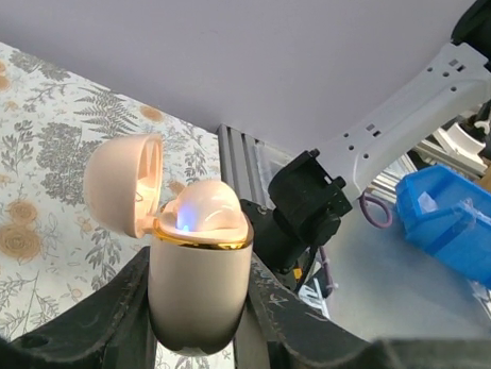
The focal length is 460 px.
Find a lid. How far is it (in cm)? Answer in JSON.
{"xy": [123, 168], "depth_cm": 9.2}
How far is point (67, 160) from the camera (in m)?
0.562
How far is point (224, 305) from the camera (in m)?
0.095
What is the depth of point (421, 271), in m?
0.785
